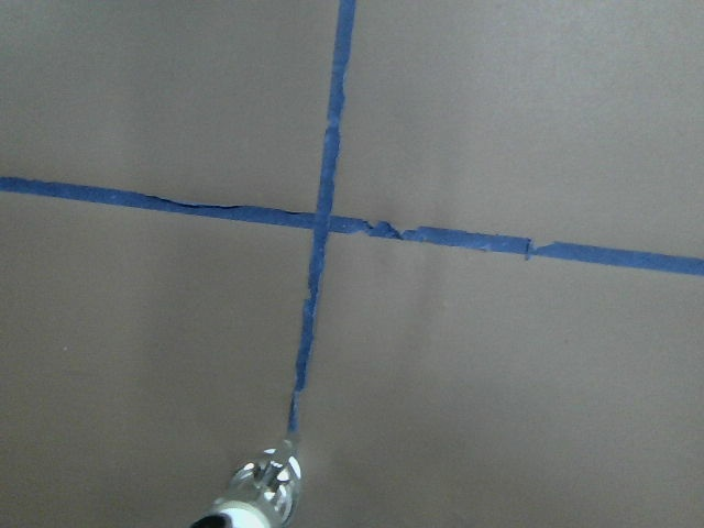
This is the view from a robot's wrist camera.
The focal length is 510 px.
The spot at (552, 488) — depth? Don't use digits. Answer: thirty-one centimetres
Tell me if the spot at (385, 30) is beyond 70 centimetres from the camera. Write 1 for yes and 0 for no. Answer: 0
Any idea how far the spot at (493, 339) is from the spot at (531, 189)? Don't use digits. Answer: nine centimetres
How far are the spot at (140, 119) and the spot at (154, 53) from each other? Don't use digits. Answer: four centimetres
